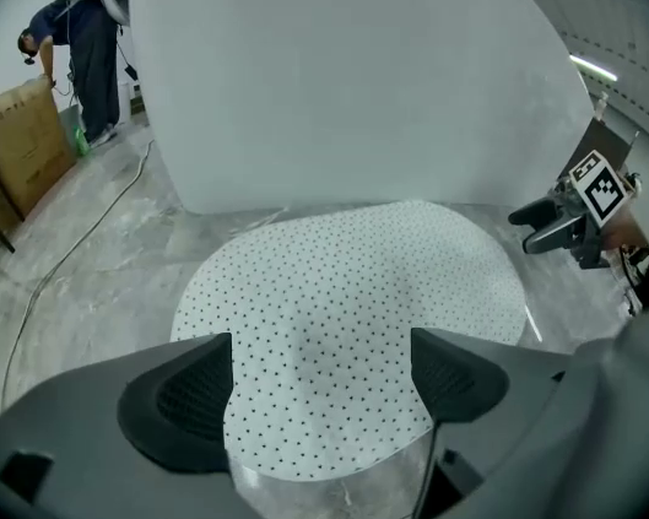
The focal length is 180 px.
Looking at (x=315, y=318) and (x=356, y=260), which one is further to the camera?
(x=356, y=260)

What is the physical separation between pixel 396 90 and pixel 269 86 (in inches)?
7.67

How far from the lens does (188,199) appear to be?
12.12 inches

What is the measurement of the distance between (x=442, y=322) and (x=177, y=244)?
1.548 ft

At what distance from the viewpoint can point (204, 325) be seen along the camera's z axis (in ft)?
0.718

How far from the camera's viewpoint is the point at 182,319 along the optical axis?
217 millimetres

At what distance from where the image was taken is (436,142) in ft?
0.979

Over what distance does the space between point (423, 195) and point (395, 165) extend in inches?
5.58

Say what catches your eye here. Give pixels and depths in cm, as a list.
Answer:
- mat [344, 297]: 26.8 cm

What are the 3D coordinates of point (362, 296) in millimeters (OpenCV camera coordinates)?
(56, 55, 271)

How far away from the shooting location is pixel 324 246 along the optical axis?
1.052 feet

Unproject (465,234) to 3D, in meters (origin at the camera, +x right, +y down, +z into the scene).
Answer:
(0.344, -0.055, 0.384)

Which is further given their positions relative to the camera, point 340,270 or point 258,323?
point 340,270

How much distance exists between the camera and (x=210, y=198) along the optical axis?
1.041 ft

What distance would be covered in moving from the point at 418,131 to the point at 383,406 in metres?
0.436

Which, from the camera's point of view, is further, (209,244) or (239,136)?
(209,244)

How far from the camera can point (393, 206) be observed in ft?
1.337

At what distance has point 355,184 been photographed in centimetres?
36.1
